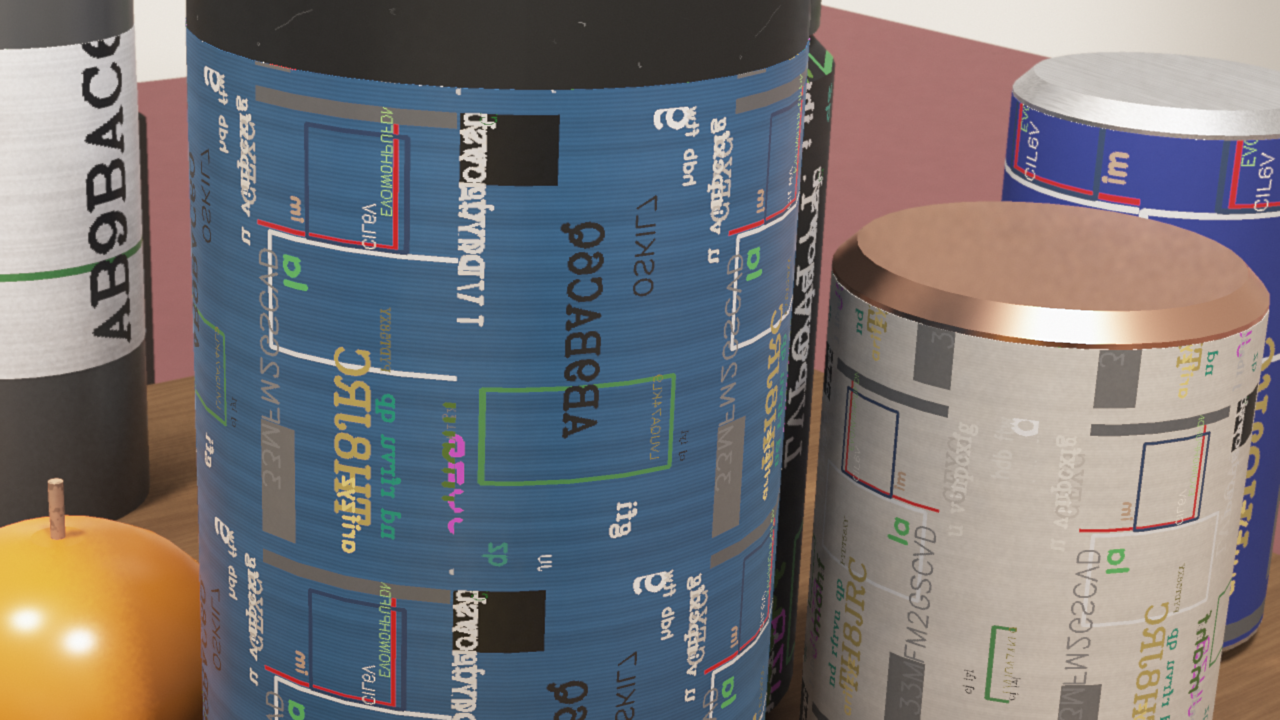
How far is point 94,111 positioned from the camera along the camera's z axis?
497 millimetres

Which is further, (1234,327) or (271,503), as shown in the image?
(1234,327)

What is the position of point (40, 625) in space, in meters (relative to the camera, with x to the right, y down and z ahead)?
(-0.097, 0.043, 0.361)

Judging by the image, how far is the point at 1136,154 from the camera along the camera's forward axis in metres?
0.440

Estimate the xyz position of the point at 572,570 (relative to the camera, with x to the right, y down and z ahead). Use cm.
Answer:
(-0.9, 2.8, 30.0)

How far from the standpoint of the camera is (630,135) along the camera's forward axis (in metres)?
0.283

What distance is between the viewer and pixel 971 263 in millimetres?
373

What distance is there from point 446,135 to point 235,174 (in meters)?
0.034

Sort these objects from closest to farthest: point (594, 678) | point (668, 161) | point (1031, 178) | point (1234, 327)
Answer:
point (668, 161), point (594, 678), point (1234, 327), point (1031, 178)

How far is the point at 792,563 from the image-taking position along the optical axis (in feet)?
1.435

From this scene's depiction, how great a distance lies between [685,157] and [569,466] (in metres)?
0.044

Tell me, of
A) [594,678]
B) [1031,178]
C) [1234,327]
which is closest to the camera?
[594,678]

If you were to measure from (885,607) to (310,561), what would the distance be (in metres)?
0.113

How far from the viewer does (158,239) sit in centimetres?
408.6

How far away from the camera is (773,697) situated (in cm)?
44.1

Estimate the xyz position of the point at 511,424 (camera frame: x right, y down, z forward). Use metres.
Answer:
(-0.017, 0.008, 0.291)

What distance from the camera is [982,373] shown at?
13.91 inches

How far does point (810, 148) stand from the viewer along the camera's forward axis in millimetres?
405

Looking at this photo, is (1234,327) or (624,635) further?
(1234,327)

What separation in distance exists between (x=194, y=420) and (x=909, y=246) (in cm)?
27.2

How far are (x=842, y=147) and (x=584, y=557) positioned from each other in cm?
473.4

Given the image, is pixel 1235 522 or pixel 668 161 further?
pixel 1235 522

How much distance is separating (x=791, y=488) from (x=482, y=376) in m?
0.149
